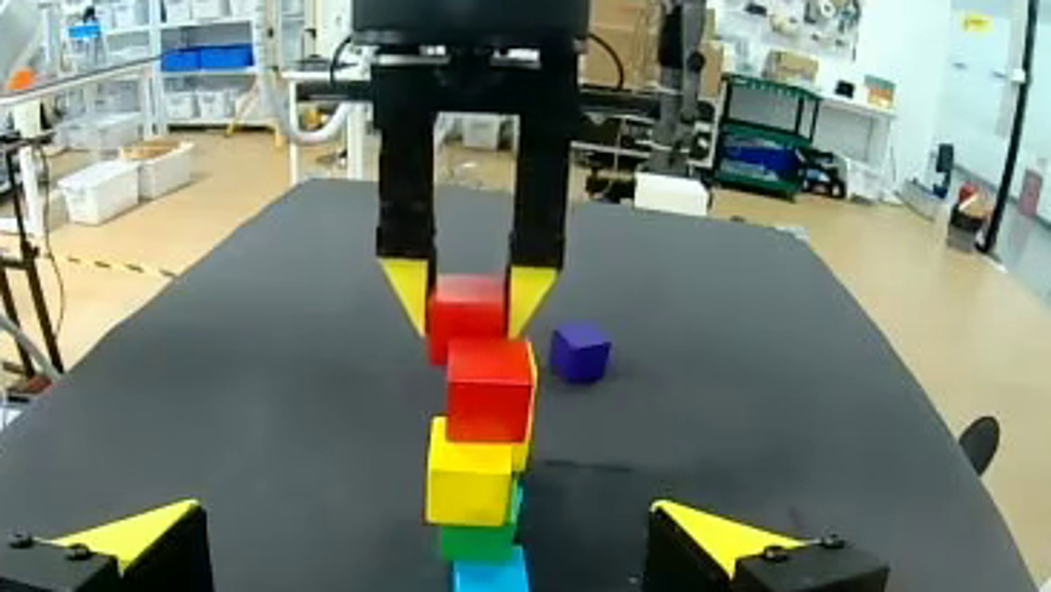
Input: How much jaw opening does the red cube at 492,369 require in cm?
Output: 2.9
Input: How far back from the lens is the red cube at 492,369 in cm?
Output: 21.7
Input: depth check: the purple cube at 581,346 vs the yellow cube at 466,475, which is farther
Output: purple cube
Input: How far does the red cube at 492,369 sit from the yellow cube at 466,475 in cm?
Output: 3.9
